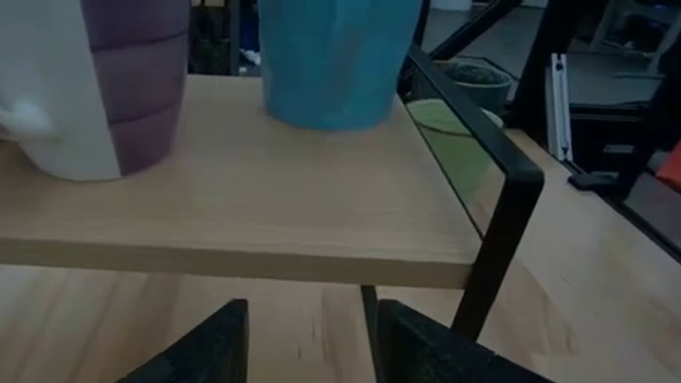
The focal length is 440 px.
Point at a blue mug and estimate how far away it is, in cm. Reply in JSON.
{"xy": [333, 41], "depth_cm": 19.4}
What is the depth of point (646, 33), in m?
3.383
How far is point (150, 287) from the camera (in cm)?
32.8
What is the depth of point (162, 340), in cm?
29.0
